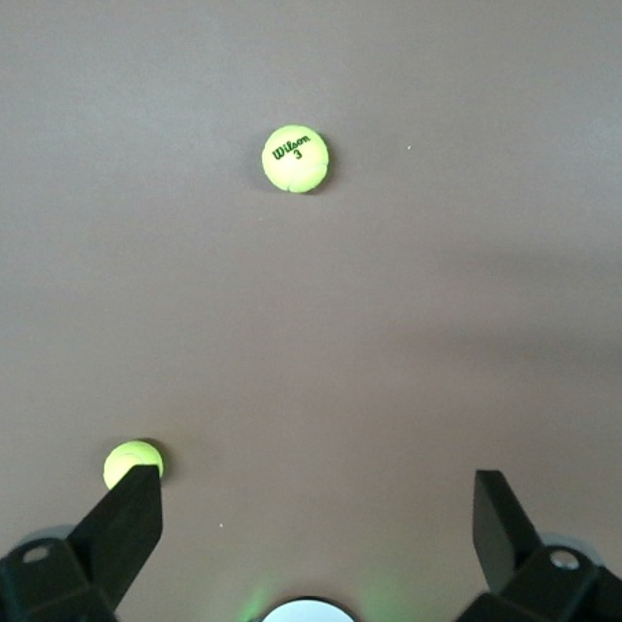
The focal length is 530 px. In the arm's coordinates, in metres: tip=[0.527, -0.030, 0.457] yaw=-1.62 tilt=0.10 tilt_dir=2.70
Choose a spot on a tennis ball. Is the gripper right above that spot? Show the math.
Tennis ball: at (297, 154)
Where the gripper would land: (357, 281)
Gap right in the picture ≈ -0.057 m
Gap up in the picture ≈ 0.139 m
Picture right, in the arm's axes = (cos(yaw), sin(yaw)) = (cos(-1.62), sin(-1.62)) = (-0.049, -0.999)
Picture up, in the arm's axes = (-sin(yaw), cos(yaw)) = (0.999, -0.049)
Move = gap right × picture right + gap up × picture up = -0.057 × (-0.049, -0.999) + 0.139 × (0.999, -0.049) = (0.142, 0.050) m
Goal = tip + move = (0.527, -0.030) + (0.142, 0.050) = (0.669, 0.020) m
Distance to move = √(0.142² + 0.050²) = 0.151 m
Lined up (within 0.02 m)? 0.151 ≥ 0.02, so no
